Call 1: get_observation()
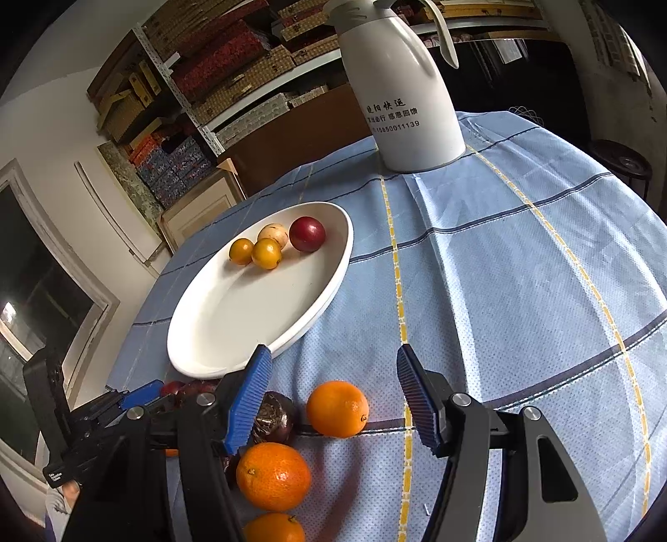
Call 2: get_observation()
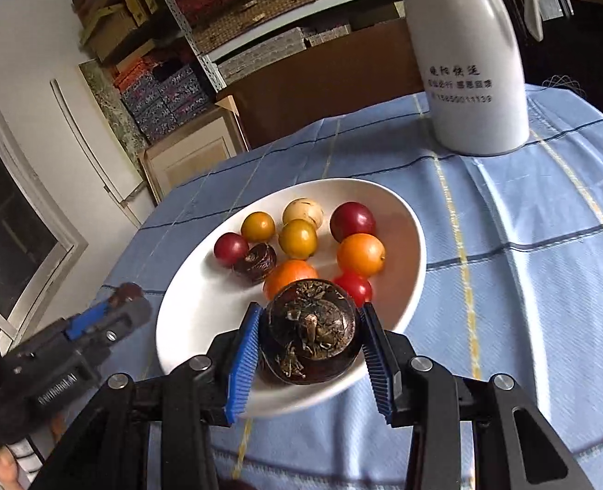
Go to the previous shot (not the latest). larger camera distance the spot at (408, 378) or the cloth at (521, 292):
cloth at (521, 292)
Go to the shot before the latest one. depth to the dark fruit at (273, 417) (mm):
150
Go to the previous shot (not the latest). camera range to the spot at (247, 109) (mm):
993
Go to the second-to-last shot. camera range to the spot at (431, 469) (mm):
107
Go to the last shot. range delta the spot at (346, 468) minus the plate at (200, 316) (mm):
-141
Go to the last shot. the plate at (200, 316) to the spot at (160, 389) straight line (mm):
216
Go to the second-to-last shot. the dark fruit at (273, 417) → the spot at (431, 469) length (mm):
104
